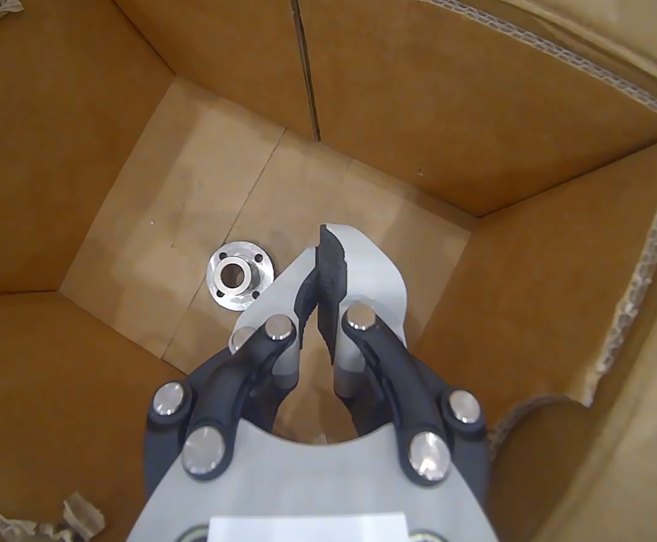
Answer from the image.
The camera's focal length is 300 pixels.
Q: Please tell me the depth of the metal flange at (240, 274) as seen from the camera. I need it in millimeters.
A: 236 mm
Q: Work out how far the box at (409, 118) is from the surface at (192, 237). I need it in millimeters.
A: 190 mm
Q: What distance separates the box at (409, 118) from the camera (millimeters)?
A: 150 mm
